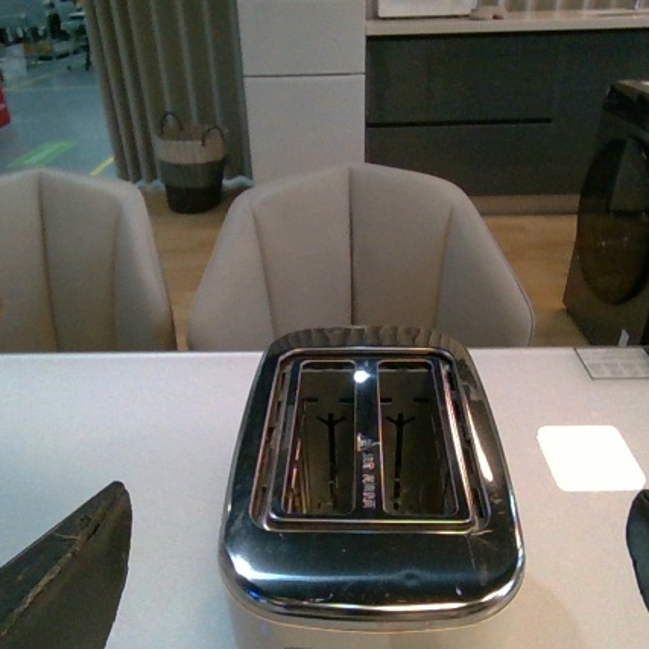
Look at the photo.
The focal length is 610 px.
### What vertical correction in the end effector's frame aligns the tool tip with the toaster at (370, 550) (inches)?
5.5 inches down

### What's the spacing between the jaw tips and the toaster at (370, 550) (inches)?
7.3 inches

